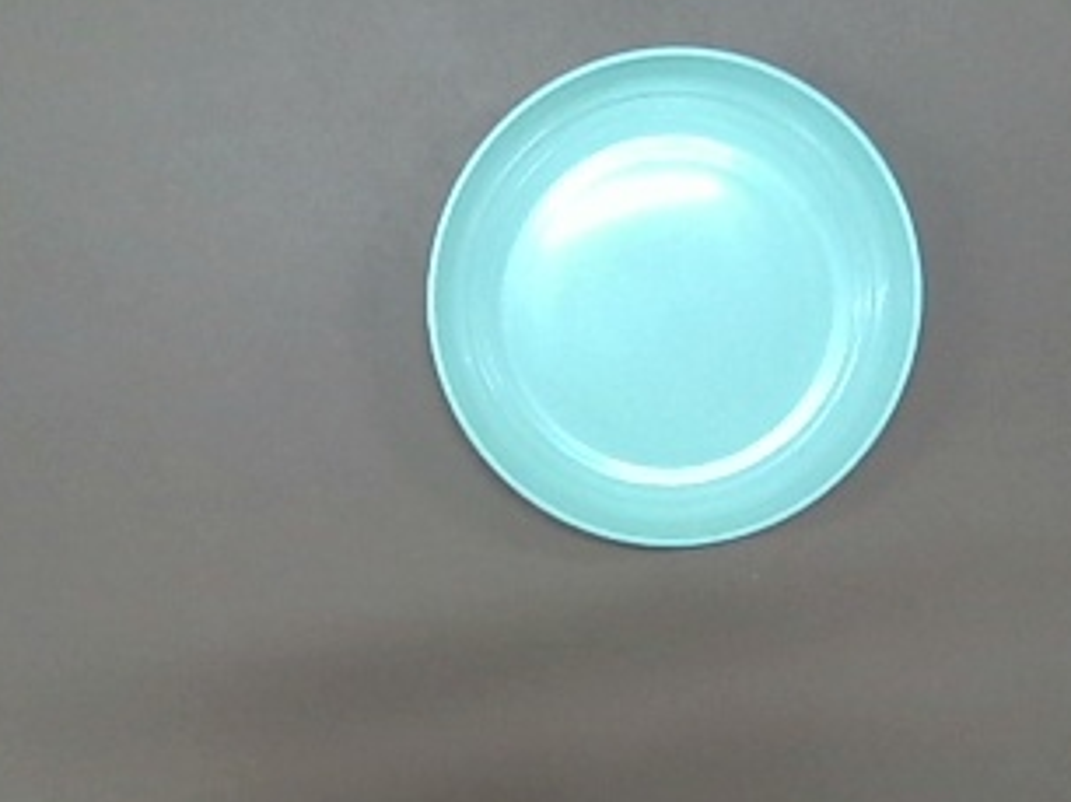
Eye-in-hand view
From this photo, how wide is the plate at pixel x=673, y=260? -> I'd put it at 7.7 in.
